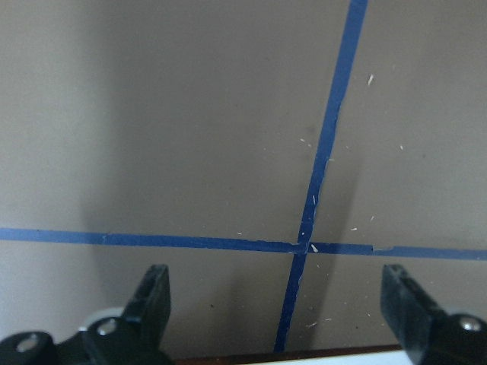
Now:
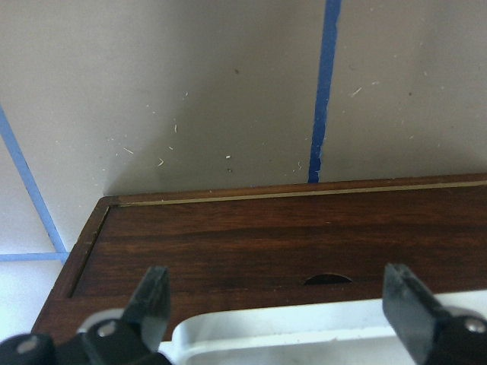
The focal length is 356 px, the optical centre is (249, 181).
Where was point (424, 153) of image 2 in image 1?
out of view
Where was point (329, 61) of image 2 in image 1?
[291, 303]
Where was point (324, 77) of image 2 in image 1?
[286, 313]
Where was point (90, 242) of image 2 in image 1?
out of view
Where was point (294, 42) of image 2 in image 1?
[263, 290]
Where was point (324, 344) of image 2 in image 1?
out of view
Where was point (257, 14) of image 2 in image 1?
[235, 270]
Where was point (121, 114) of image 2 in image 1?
hidden
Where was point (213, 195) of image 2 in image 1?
out of view
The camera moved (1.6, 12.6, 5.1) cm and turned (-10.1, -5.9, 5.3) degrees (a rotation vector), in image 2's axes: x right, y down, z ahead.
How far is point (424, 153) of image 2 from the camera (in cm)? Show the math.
In image 1: out of view, so can't triangulate
Depth by eye ≈ 29.0 cm
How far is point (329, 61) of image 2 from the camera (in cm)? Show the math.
In image 1: (291, 303)
Lens distortion: small
Corrected for the turn = (291, 303) rotated by (10.1, 5.9, -5.3) degrees = (334, 232)
Parallax in y = 232 − 61 = 171 px
Pixels from centre = 232 − 181 = 51 px
Depth = (focal length × move down − pixels from centre × move ahead) ÷ parallax = (356 × 12.6 − 51 × 5.1) ÷ 171 = (4485.6 − 260.1) ÷ 171 = 4225.5 ÷ 171 = 24.7 cm
